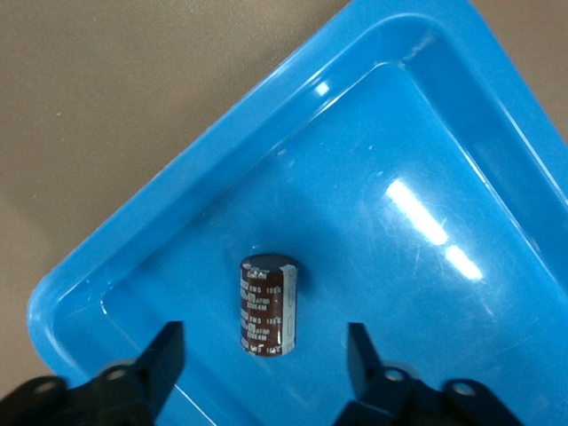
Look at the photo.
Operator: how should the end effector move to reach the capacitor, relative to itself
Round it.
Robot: 0.00 m right, then 0.02 m up, then 0.00 m back.
